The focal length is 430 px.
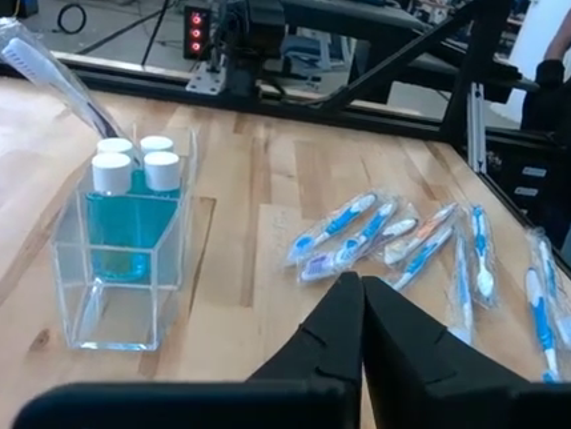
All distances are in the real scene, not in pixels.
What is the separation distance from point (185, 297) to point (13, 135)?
31.9 centimetres

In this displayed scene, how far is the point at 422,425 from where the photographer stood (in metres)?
0.059

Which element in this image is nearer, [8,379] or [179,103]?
[8,379]

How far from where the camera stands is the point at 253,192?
45.9cm

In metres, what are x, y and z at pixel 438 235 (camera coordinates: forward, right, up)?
(0.436, 0.159, -0.021)

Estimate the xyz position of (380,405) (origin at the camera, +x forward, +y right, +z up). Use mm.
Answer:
(82, 19, -37)

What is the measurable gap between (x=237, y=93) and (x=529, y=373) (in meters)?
0.558

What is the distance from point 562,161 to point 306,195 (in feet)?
1.890

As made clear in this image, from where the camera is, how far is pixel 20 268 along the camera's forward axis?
302 mm

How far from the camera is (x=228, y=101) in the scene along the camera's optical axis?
2.233 ft

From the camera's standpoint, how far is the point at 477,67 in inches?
25.13

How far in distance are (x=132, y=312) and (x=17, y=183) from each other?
20.1cm

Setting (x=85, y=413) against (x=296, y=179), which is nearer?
(x=85, y=413)

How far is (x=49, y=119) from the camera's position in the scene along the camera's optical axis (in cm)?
53.8

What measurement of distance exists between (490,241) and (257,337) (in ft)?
0.921

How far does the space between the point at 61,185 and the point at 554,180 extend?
80.7cm

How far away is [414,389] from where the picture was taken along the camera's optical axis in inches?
2.44

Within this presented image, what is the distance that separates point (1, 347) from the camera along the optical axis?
0.804 feet

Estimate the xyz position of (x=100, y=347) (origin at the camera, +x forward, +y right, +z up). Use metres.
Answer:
(0.255, -0.105, -0.076)

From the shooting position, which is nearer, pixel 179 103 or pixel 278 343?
pixel 278 343

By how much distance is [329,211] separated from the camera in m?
0.451

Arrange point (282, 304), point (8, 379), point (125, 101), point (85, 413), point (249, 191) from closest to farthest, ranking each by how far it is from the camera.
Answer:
point (85, 413) < point (8, 379) < point (282, 304) < point (249, 191) < point (125, 101)

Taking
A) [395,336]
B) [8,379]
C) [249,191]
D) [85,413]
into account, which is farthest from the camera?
[249,191]
